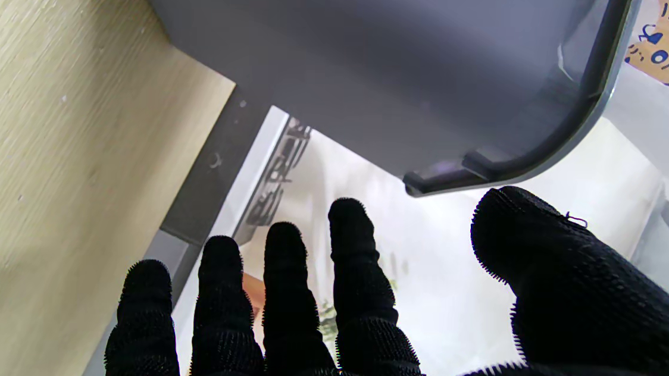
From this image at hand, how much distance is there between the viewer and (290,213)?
49.0cm

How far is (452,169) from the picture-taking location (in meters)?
0.218

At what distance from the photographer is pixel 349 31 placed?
155 mm

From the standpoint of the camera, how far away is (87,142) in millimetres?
221

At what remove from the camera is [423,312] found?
1.557 feet

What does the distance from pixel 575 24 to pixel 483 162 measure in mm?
74

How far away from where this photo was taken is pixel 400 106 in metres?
0.187

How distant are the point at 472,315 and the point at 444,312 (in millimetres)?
42

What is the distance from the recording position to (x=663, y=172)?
1.740 feet

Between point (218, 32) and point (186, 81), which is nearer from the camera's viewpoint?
point (218, 32)

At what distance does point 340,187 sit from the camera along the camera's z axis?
1.640 ft

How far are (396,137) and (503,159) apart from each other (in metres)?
0.068

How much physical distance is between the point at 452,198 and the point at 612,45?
0.373 meters

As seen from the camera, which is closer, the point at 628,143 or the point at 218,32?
the point at 218,32

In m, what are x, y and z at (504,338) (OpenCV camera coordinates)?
(0.243, 0.215, 0.482)

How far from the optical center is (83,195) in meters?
0.247

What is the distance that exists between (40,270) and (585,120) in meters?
0.363

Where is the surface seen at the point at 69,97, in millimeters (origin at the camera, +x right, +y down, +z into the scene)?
(-160, -55, 185)

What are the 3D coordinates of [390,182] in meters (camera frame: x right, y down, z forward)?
(0.085, -0.008, 0.505)

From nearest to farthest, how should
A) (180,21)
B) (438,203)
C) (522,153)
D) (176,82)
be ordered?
(522,153), (180,21), (176,82), (438,203)

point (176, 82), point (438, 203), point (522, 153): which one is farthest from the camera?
point (438, 203)

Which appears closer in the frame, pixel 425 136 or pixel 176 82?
pixel 425 136

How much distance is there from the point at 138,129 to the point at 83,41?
11.7 cm
